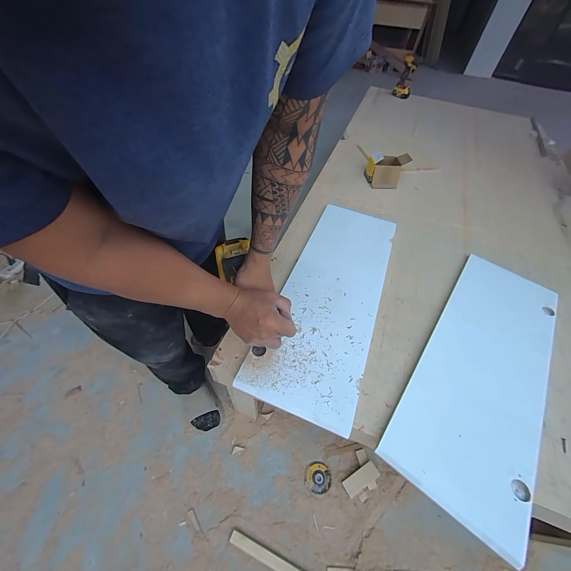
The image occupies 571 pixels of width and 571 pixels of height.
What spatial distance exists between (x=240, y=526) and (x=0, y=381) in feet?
3.553

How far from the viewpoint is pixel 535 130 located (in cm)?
163.6

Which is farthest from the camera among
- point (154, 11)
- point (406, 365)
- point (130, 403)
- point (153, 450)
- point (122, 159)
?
point (130, 403)

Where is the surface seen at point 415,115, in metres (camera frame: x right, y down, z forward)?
(0.879, -1.144, 1.765)

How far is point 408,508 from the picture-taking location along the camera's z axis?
2.924 ft

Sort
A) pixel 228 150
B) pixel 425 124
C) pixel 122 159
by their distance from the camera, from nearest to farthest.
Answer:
pixel 122 159 < pixel 228 150 < pixel 425 124

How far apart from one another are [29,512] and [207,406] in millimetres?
592

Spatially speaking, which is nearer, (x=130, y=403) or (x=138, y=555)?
(x=138, y=555)

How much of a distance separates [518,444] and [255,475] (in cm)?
76.1

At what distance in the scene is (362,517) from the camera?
0.855 meters

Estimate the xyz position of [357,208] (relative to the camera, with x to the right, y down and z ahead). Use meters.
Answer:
(0.296, -0.318, 1.076)

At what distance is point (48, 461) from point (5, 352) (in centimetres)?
54.0

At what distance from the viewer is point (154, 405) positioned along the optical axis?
40.23 inches

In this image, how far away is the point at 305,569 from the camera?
30.59 inches

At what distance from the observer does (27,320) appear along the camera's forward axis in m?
1.217

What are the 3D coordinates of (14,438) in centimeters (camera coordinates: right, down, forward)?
(-95.6, 54.3, 92.7)

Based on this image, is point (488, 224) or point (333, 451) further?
point (488, 224)

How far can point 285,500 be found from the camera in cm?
87.2

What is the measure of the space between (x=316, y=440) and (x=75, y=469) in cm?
84.1

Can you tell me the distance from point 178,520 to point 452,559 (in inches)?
34.08

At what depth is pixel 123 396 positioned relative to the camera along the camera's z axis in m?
1.039

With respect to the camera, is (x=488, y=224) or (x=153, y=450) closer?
(x=153, y=450)

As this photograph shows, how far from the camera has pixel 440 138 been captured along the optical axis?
157.4 cm
